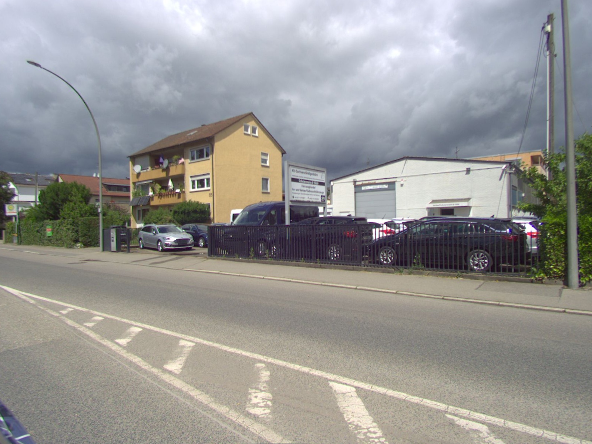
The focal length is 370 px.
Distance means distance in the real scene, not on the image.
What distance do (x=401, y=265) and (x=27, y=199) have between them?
85.0 meters

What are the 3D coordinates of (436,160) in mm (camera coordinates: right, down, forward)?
(11319, -4863, 30129)

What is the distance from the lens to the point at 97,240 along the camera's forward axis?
82.9 ft

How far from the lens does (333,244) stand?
42.4 ft

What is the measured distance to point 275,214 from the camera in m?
17.0

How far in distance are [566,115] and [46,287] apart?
41.7 feet

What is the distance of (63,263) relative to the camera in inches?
628

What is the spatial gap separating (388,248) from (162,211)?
28.8m

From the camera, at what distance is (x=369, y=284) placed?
30.2 ft

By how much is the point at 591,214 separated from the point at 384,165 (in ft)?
82.5

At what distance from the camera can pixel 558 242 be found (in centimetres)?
833

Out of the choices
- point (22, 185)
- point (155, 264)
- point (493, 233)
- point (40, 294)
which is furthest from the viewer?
point (22, 185)

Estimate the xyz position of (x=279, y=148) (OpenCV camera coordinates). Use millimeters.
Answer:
(-1846, -7840, 40743)

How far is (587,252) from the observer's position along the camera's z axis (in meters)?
8.05

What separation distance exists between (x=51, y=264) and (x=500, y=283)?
16.8 meters

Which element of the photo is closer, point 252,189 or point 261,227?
point 261,227

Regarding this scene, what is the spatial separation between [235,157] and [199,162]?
3.51 metres

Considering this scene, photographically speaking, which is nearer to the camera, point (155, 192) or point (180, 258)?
point (180, 258)

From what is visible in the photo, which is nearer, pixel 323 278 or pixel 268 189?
pixel 323 278

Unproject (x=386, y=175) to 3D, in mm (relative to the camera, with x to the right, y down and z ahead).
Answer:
(7936, -3936, 32776)

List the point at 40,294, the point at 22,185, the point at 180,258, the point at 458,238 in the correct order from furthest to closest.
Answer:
the point at 22,185 > the point at 180,258 > the point at 458,238 > the point at 40,294

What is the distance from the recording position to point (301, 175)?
14402 millimetres

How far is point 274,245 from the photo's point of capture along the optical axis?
44.6 feet
